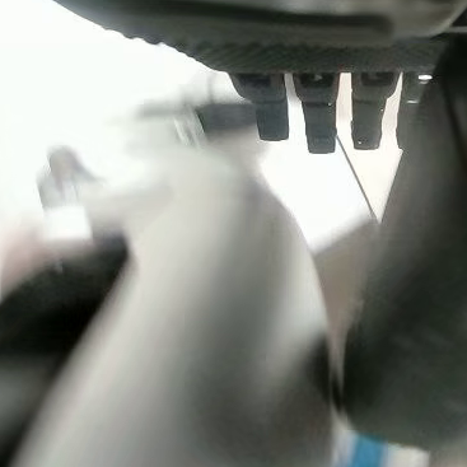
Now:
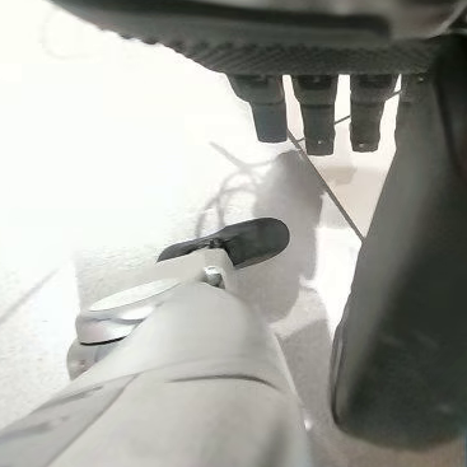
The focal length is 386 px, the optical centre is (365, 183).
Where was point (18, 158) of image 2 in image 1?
out of view
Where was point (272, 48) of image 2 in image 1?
on the gripper
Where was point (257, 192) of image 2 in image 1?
hidden
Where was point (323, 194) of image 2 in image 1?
hidden
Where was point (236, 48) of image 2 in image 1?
on the gripper
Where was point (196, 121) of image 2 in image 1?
out of view
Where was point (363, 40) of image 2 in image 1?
on the gripper
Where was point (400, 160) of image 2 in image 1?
on the gripper
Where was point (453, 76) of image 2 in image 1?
on the gripper
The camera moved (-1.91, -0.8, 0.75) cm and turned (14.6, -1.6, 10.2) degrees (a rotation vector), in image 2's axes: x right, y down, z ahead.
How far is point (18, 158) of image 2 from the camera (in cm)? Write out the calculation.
Same point in image 1: out of view, so can't triangulate
Depth ≈ 55.3 cm
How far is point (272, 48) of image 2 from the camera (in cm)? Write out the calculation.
Same point in image 1: it moves with the camera, so can't triangulate
Depth ≈ 7.0 cm
